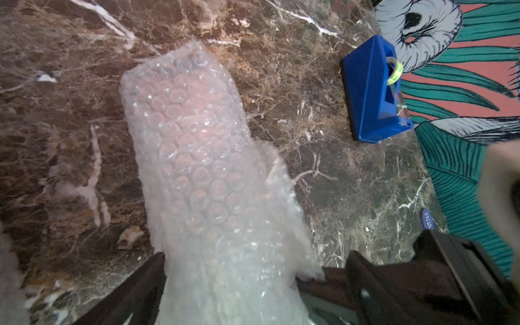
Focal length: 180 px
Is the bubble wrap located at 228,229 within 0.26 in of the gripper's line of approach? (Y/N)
N
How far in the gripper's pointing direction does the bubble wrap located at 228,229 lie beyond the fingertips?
1.6 cm
